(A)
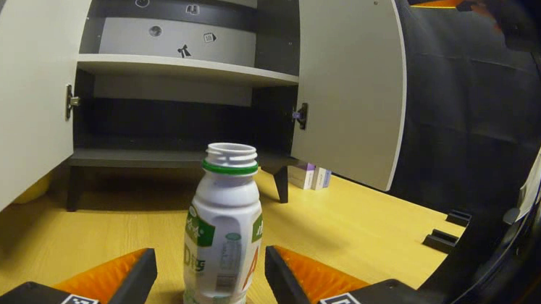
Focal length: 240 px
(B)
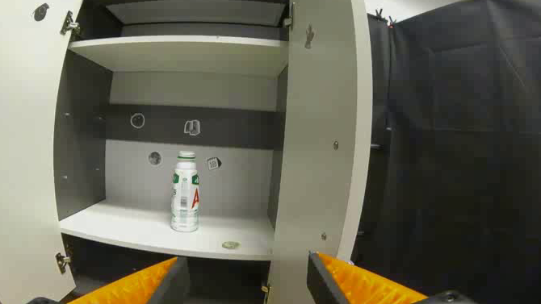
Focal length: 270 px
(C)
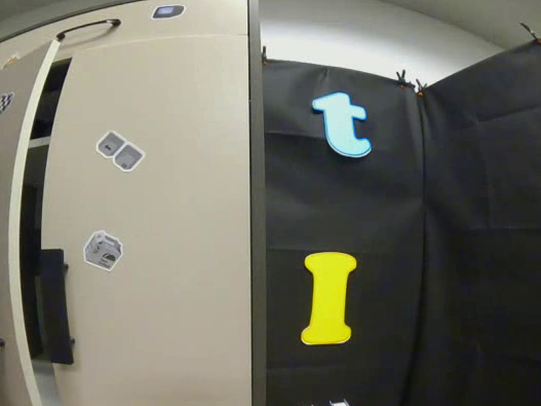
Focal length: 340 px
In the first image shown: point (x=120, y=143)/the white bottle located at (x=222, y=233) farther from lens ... point (x=120, y=143)
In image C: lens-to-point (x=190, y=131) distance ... 35.9 cm
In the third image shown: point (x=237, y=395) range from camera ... 31.2 cm
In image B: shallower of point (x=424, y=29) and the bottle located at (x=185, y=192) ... the bottle located at (x=185, y=192)
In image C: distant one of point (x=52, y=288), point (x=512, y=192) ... point (x=512, y=192)
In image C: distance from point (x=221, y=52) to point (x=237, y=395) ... 48.1 cm
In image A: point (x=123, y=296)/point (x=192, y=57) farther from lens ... point (x=192, y=57)
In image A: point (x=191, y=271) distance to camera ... 16.7 cm
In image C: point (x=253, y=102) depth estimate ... 37.9 cm
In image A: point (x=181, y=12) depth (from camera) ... 56.8 cm
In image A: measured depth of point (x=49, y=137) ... 19.6 cm
